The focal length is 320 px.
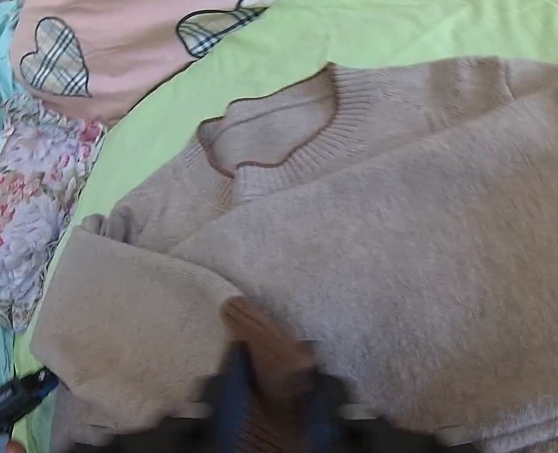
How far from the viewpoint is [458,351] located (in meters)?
0.10

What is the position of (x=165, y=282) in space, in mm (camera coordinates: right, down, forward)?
(-69, 33, 182)

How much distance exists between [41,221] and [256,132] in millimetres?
483

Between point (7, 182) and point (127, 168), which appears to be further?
point (7, 182)

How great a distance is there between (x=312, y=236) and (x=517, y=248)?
99 millimetres

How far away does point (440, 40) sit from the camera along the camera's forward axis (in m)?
0.19

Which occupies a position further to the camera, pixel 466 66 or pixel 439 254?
pixel 466 66

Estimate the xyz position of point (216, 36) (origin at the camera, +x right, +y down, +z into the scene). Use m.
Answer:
(-0.087, -0.279, 0.400)

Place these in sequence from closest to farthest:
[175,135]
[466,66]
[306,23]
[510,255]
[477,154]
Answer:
[510,255]
[477,154]
[466,66]
[306,23]
[175,135]

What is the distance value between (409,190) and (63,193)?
23.82 inches

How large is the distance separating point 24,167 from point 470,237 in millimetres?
675

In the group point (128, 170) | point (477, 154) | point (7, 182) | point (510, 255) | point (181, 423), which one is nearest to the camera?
point (181, 423)

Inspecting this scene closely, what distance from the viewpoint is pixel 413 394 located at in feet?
0.34

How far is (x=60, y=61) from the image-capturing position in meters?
0.42

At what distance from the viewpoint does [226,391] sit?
8.9 cm

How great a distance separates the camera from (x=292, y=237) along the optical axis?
169 mm

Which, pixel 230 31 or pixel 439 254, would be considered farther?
pixel 230 31

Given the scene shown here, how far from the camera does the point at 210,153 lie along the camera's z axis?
26.5 cm

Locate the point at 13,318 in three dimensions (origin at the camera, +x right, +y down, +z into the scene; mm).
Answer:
(-505, 155, 434)

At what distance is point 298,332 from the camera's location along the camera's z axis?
139 millimetres

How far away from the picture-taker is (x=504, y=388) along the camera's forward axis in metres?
0.08

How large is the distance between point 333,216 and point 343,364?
73 millimetres

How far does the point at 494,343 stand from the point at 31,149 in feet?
2.35
